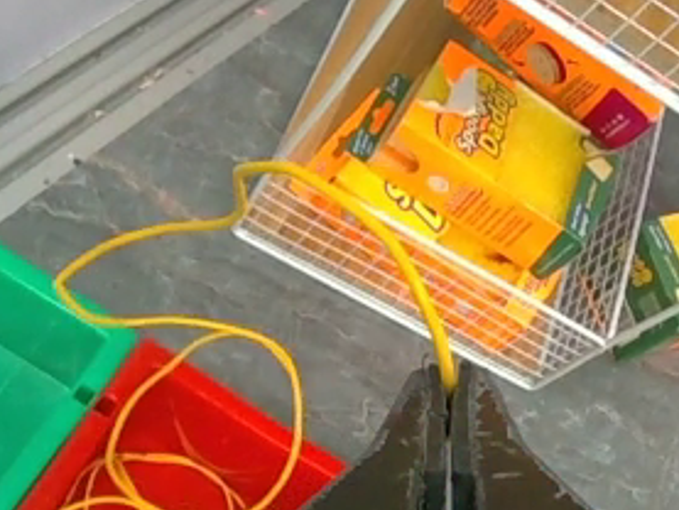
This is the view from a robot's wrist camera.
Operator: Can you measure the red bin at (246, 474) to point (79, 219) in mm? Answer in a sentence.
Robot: My estimate is 161 millimetres.
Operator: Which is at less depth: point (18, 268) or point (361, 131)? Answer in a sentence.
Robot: That would be point (18, 268).
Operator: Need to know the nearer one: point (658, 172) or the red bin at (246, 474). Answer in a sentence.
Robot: The nearer one is the red bin at (246, 474).
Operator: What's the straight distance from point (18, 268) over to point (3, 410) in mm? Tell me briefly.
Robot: About 87 millimetres apart.
